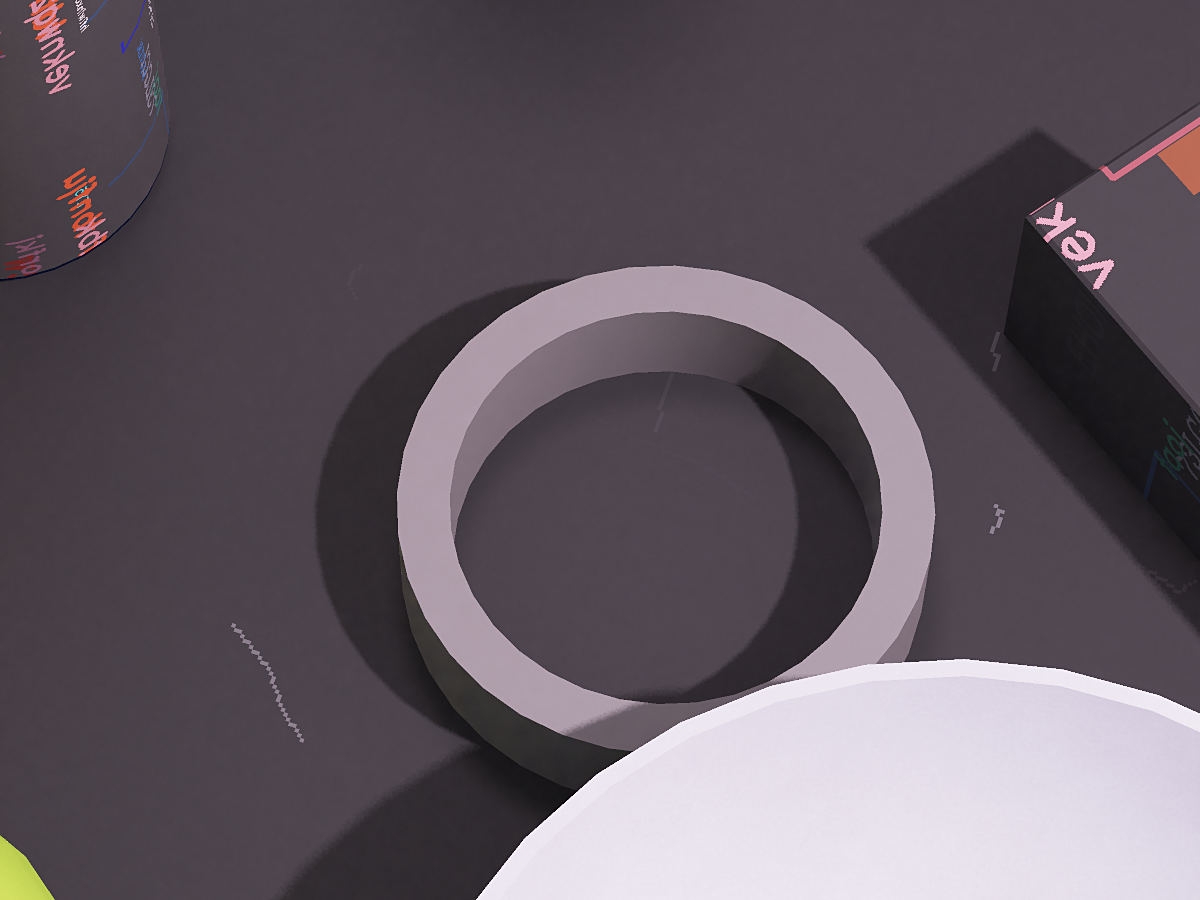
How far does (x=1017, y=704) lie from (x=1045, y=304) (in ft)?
0.307

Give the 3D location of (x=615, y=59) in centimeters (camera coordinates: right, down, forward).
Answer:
(0.3, -7.4, 89.7)

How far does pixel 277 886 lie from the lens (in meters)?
0.825

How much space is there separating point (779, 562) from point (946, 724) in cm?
7.4

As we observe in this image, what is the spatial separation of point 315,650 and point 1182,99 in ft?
0.646

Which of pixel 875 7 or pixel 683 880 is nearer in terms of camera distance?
pixel 683 880

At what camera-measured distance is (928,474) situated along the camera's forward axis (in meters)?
0.833

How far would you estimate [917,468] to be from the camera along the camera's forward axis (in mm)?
834

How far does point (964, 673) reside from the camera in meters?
0.779

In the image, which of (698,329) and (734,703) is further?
(698,329)

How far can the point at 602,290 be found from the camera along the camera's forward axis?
33.41 inches

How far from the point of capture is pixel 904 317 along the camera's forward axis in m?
0.874

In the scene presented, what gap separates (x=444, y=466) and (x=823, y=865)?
0.099 meters

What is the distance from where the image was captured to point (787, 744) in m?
0.785

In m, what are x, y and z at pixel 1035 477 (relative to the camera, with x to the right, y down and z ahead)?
(0.079, 0.005, 0.860)

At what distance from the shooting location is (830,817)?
796 mm

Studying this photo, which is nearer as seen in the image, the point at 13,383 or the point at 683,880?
the point at 683,880

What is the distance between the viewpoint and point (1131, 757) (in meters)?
0.785

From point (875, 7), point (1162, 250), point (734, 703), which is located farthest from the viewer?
point (875, 7)

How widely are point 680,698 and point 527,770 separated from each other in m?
0.030

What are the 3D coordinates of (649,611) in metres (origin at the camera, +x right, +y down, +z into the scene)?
(0.009, 0.029, 0.848)

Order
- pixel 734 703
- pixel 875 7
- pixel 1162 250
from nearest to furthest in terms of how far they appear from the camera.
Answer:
pixel 734 703 → pixel 1162 250 → pixel 875 7

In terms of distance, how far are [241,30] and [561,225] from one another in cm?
7.4
